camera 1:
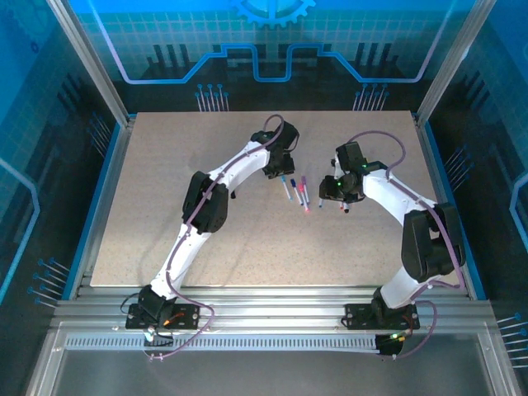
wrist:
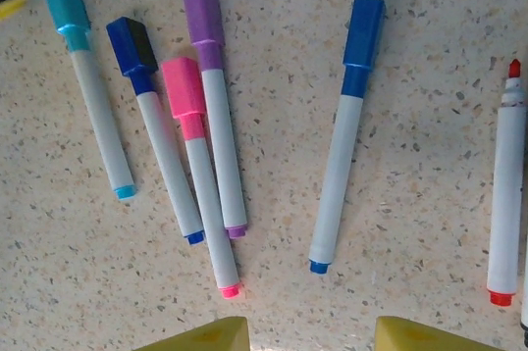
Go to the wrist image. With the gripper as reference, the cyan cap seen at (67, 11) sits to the left.
